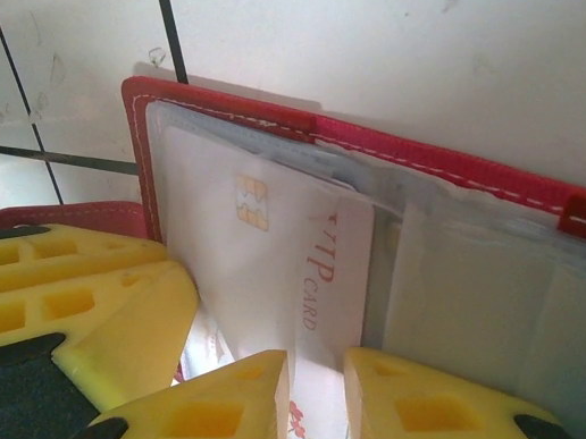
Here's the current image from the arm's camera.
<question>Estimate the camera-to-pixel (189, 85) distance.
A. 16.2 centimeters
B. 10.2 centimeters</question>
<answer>B</answer>
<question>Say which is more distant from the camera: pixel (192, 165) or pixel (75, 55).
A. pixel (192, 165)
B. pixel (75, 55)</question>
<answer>B</answer>
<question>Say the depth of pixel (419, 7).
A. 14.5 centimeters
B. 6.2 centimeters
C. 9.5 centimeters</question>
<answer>B</answer>
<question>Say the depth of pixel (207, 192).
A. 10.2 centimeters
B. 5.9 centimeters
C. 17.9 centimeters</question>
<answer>A</answer>
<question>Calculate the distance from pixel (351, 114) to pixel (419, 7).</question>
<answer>2.1 centimeters.</answer>
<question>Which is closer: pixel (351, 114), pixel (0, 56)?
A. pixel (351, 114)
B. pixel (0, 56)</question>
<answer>A</answer>
